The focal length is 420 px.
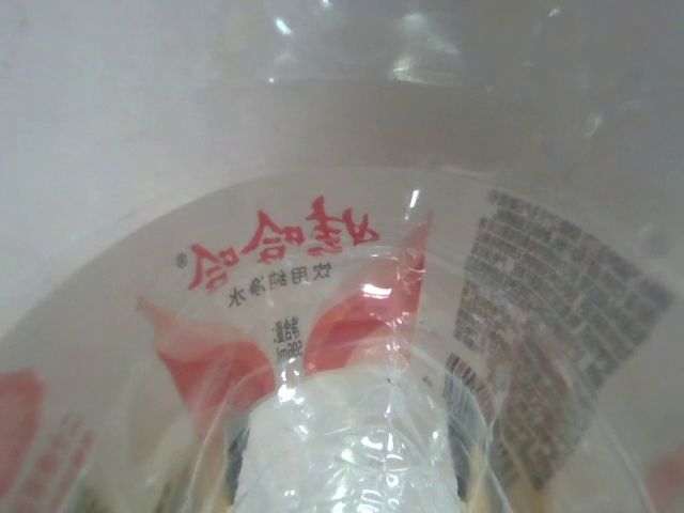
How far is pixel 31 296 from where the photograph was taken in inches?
5.98

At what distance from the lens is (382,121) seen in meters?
0.10

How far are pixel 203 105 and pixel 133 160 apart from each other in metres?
0.03

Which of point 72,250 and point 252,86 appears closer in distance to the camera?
point 252,86

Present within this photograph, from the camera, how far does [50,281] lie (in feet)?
0.48

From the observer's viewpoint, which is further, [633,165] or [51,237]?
[51,237]

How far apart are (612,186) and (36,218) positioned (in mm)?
165

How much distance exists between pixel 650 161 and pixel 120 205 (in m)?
0.14

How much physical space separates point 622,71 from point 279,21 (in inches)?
2.74

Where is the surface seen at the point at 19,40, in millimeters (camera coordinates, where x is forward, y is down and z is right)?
(104, -54, -80)

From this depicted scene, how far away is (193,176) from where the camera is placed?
0.376ft

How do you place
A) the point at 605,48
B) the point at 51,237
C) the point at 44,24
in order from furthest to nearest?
1. the point at 51,237
2. the point at 44,24
3. the point at 605,48

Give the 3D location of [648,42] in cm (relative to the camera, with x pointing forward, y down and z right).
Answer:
(7.7, -4.0, 5.7)

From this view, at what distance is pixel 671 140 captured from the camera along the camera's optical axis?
0.277ft

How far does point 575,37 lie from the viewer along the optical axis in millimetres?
79

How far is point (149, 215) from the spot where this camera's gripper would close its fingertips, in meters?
0.08

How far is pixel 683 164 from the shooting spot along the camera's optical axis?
0.09m

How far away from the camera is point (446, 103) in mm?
90

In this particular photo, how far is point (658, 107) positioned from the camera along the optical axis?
0.269 feet

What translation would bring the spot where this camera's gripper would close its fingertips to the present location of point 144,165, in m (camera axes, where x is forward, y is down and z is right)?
(0.021, -0.059, -0.055)

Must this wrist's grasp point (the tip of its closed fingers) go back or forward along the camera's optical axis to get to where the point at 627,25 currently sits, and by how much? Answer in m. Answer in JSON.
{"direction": "back", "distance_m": 0.017}

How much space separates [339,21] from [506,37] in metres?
0.03

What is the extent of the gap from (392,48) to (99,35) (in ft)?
0.23

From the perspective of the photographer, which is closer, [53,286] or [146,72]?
[146,72]

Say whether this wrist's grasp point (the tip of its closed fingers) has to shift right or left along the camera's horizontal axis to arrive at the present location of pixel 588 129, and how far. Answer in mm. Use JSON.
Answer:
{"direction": "right", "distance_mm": 51}

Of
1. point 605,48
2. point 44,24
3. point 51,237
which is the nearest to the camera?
point 605,48

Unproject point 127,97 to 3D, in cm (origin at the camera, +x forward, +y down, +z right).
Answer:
(10.5, -4.0, -5.4)
